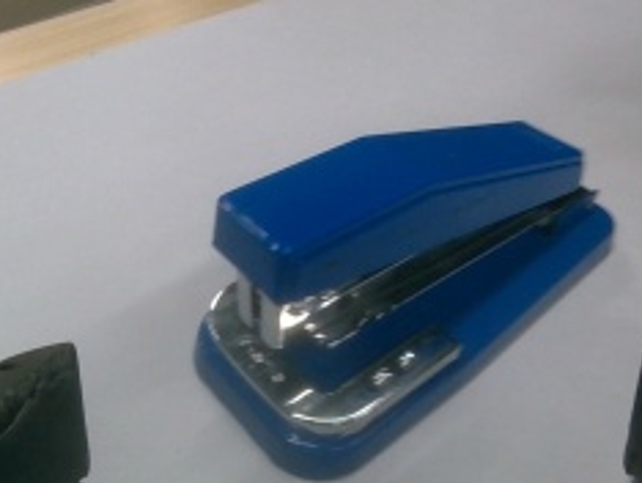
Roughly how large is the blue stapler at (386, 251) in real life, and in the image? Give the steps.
Actual span ≈ 11.3 cm
Opposite edges: (219, 393), (531, 129)
Span in pixels = sqrt((531 - 219)^2 + (393 - 129)^2) = 409 px
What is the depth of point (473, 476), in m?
0.141
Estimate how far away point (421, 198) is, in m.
0.124
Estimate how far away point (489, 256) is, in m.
0.163
